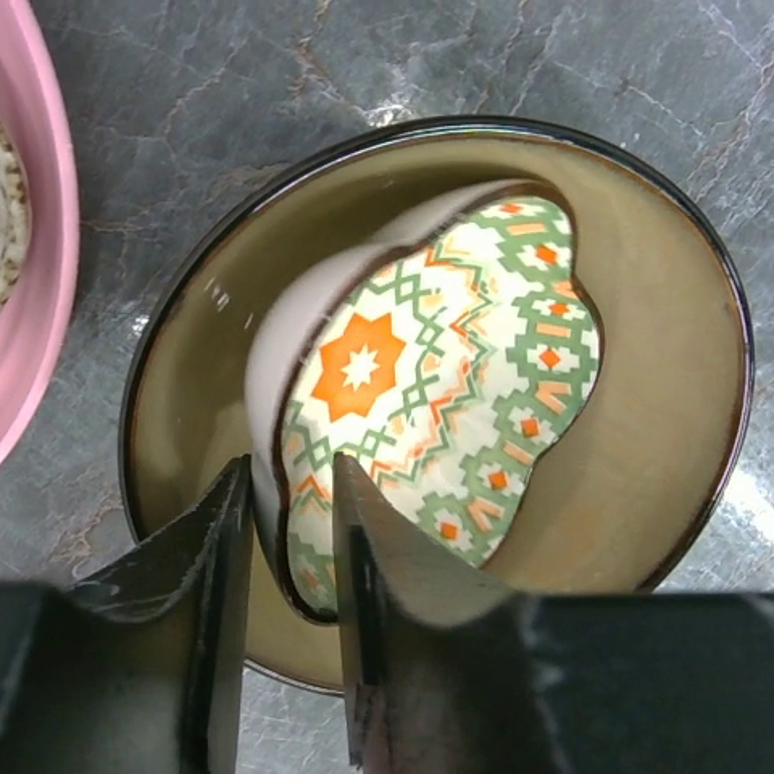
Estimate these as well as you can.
Q1. Estimate how far the amber bowl located at column 620, row 499 sits to the left or right of the gripper tips. Give it in millimetres. Reply in plain English.
A1. Taken left-right from the claw, the amber bowl located at column 620, row 499 is located 78 mm right.

Q2. Say whether the arm needs to shift left or right to align with the patterned bowl located at column 447, row 363. Reply in plain English.
A2. To line up with the patterned bowl located at column 447, row 363, the gripper must shift right.

Q3. How much more must the gripper move forward for its fingers to be level with the patterned bowl located at column 447, row 363? Give it in millimetres. Reply in plain English.
A3. Along the tool axis, the patterned bowl located at column 447, row 363 sits beyond the tool tip by 28 mm.

